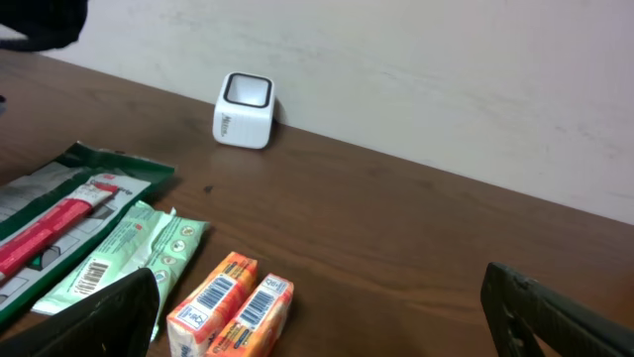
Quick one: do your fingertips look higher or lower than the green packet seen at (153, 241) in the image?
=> In the image, the fingertips appear lower than the green packet seen at (153, 241).
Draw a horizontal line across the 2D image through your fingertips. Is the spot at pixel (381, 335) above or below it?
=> The spot at pixel (381, 335) appears below the fingertips in the 2D image.
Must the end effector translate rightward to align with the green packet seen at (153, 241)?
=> no
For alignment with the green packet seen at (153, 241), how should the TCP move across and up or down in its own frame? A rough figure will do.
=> Go 0.14 m left and 0.10 m down.
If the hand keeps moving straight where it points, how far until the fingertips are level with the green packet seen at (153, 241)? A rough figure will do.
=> 0.16 m more.
